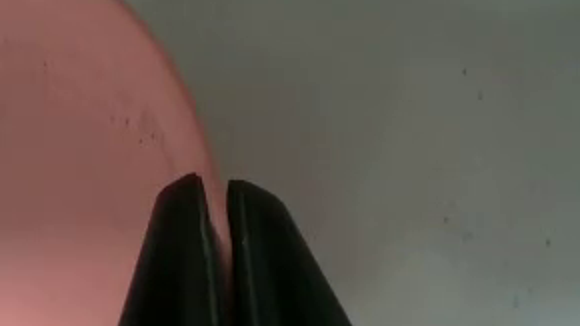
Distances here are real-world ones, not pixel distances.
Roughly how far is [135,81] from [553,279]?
12.7 cm

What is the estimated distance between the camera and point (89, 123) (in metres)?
0.140

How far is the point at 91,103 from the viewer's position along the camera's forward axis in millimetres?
139

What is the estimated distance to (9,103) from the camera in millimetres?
149

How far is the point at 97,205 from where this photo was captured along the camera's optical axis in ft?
0.455

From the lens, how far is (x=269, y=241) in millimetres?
103

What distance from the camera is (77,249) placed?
0.460ft

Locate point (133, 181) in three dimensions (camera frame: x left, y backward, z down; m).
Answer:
(0.033, -0.135, 0.004)

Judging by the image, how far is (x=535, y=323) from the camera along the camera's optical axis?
183mm

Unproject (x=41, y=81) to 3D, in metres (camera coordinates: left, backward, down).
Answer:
(0.057, -0.144, -0.019)

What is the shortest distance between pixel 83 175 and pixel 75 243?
0.051 feet

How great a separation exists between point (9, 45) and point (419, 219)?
125 mm

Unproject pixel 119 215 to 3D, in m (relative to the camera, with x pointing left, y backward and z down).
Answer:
(0.037, -0.136, 0.011)

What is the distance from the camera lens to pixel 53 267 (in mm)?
142

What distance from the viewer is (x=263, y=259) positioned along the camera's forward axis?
3.95 inches
